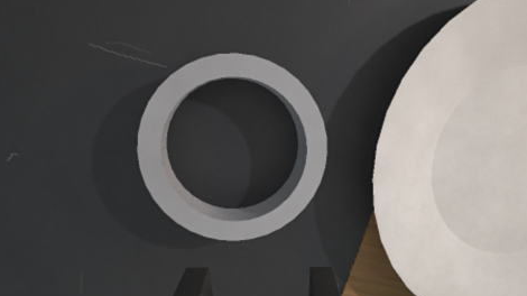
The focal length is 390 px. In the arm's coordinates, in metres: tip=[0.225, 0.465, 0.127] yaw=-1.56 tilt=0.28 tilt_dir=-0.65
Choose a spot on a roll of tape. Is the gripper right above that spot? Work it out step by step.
Roll of tape: pixel (215, 215)
Spot straight below the gripper: (242, 207)
Offset right in the image ~ -0.015 m
Offset up in the image ~ 0.001 m
Image right, in the arm's axes = (cos(yaw), sin(yaw)) = (cos(-1.56), sin(-1.56)) = (0.011, -1.000)
Image up, in the arm's axes = (-sin(yaw), cos(yaw)) = (1.000, 0.011)
Move = offset right * image right + offset up * image up = -0.015 * (0.011, -1.000) + 0.001 * (1.000, 0.011) = (0.001, 0.015) m
New position = tip + move = (0.225, 0.465) + (0.001, 0.015) = (0.226, 0.480) m
Length of the move = sqrt(0.001**2 + 0.015**2) = 0.015 m
Lined up (within 0.02 m)? 0.015 < 0.02, so yes
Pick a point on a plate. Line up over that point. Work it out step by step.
Plate: pixel (518, 154)
Spot straight below the gripper: (242, 207)
Offset right in the image ~ 0.179 m
Offset up in the image ~ 0.028 m
Image right, in the arm's axes = (cos(yaw), sin(yaw)) = (cos(-1.56), sin(-1.56)) = (0.011, -1.000)
Image up, in the arm's axes = (-sin(yaw), cos(yaw)) = (1.000, 0.011)
Move = offset right * image right + offset up * image up = 0.179 * (0.011, -1.000) + 0.028 * (1.000, 0.011) = (0.030, -0.179) m
New position = tip + move = (0.225, 0.465) + (0.030, -0.179) = (0.255, 0.286) m
Length of the move = sqrt(0.030**2 + (-0.179)**2) = 0.181 m
Already lined up (within 0.02 m)? 0.181 >= 0.02, so no
